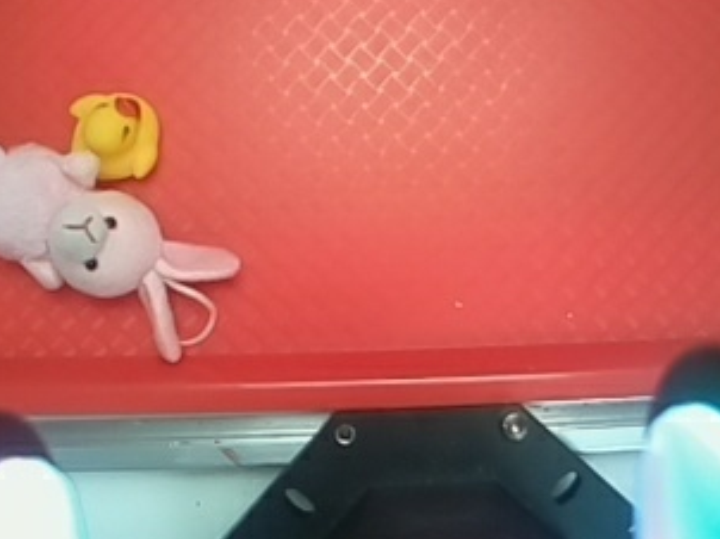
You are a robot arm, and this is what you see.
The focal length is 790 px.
In a top-bottom mirrored copy of this photo, which side shows the yellow duck, right or left?
A: right
B: left
B
With columns numbered from the right edge, is the column shift that would bring the pink plush bunny to the centre positive or negative?
A: negative
B: positive
A
If x were measured rightward from the left edge, which of the pink plush bunny and the image centre would have the higher x, the object or the centre?
A: the centre
B: the object
A
Which side of the photo is the yellow duck on, left or right?
A: right
B: left
B
